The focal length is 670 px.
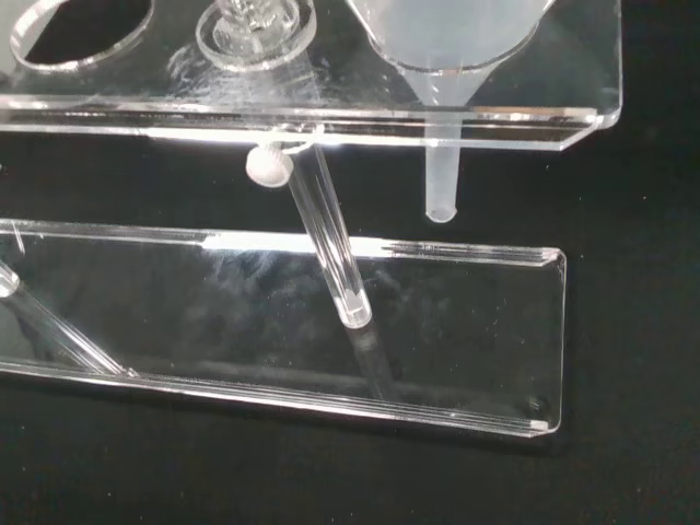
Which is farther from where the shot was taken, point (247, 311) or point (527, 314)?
point (247, 311)

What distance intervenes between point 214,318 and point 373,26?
0.223 meters

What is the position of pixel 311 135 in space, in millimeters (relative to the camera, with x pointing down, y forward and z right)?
(-34, 175, -11)

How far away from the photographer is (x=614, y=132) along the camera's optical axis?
38.1cm

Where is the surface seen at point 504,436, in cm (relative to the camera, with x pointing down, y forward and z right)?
(7.6, 29.3, 6.6)

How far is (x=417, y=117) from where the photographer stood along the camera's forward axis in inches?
6.47

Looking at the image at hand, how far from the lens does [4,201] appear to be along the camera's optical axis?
440mm

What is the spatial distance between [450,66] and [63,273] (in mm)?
302

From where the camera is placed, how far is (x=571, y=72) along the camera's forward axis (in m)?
0.160

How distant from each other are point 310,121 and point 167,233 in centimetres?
24.6

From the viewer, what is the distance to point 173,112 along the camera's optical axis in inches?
7.06

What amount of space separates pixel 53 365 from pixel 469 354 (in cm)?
21.8

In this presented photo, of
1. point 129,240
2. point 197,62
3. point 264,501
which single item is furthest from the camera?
point 129,240

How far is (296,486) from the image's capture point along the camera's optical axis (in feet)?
0.978

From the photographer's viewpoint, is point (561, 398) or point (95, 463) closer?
point (561, 398)

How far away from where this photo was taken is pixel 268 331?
0.344 meters

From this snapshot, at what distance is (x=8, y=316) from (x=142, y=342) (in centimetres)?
8.9

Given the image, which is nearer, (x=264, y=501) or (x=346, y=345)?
(x=264, y=501)

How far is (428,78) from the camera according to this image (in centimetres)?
16.8

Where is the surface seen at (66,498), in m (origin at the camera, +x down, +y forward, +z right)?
(0.110, 0.315, -0.134)

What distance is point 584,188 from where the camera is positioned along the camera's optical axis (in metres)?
0.363

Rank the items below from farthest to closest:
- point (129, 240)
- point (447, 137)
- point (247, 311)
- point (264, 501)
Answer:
1. point (129, 240)
2. point (247, 311)
3. point (264, 501)
4. point (447, 137)

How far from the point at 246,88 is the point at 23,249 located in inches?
11.43
